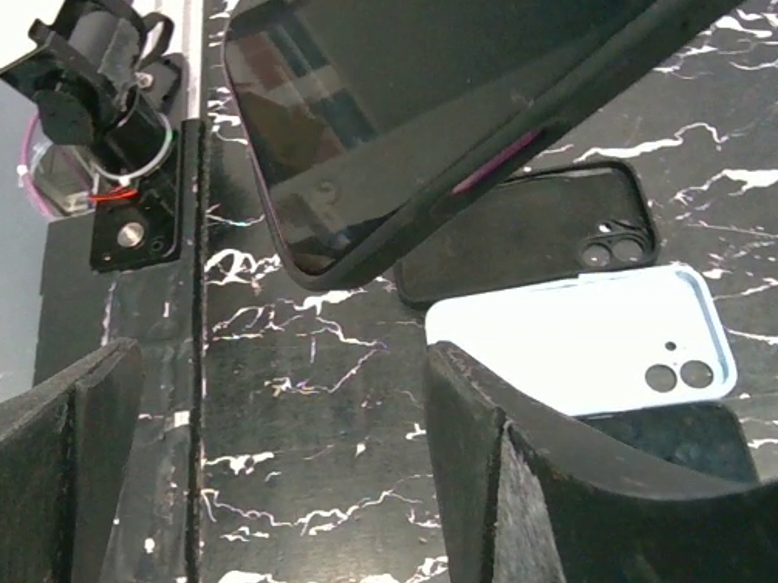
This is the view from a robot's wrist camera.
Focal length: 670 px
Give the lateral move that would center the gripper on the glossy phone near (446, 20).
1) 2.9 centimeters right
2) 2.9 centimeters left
1) 2.9 centimeters right
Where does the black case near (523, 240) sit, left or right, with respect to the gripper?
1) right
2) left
1) right
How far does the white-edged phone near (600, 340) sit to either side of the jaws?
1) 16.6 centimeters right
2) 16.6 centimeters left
1) 16.6 centimeters right
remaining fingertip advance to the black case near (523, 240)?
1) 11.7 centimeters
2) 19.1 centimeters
2) 19.1 centimeters
